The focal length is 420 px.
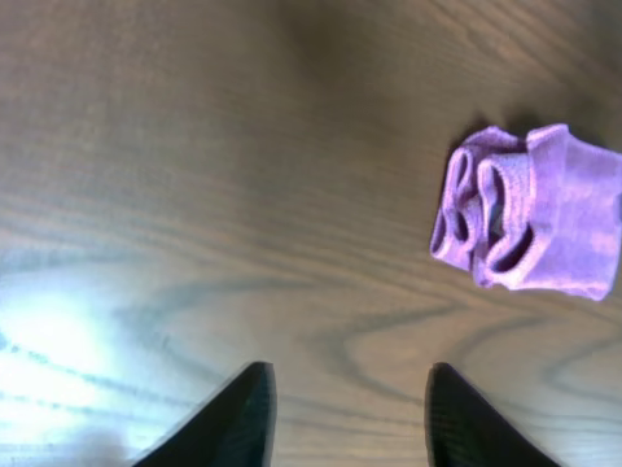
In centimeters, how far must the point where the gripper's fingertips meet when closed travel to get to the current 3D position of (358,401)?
19.9

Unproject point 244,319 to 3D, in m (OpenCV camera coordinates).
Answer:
(-0.039, 0.051, 0.252)

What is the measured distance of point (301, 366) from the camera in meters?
0.264

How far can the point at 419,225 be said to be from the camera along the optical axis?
0.283m

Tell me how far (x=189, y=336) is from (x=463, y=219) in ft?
0.615

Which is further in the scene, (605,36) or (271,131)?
(605,36)

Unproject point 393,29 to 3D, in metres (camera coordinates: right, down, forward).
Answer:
(0.054, -0.132, 0.269)

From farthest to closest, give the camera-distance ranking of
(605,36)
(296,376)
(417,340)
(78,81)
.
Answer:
(605,36)
(417,340)
(296,376)
(78,81)

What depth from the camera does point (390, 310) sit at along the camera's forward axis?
280 mm

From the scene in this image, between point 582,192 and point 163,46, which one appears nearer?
point 163,46

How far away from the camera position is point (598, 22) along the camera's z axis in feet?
1.054

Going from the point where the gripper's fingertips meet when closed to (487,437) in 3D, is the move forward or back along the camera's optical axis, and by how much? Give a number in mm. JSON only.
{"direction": "back", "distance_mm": 36}

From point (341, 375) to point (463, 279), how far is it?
0.361 ft

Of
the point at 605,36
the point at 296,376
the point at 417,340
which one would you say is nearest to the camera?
the point at 296,376

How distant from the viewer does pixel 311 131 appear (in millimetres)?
257

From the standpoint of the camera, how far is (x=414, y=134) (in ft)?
0.911

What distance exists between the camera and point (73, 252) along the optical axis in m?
0.225

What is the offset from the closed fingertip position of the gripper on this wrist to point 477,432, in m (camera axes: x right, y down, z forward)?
(0.018, -0.004, -0.034)

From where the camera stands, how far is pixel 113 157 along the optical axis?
0.744ft

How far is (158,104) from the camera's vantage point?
9.11 inches

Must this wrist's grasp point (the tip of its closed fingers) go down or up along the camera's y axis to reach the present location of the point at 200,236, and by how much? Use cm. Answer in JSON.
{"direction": "up", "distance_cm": 3.2}

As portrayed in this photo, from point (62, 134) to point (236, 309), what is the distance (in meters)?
0.127

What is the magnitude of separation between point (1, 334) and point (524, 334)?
33.4 centimetres

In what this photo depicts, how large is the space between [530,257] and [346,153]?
0.451ft

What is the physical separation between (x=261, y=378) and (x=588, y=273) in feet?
0.999

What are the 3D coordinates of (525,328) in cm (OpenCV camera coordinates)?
(16.8, 7.5, 31.6)

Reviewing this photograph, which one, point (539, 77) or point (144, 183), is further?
point (539, 77)
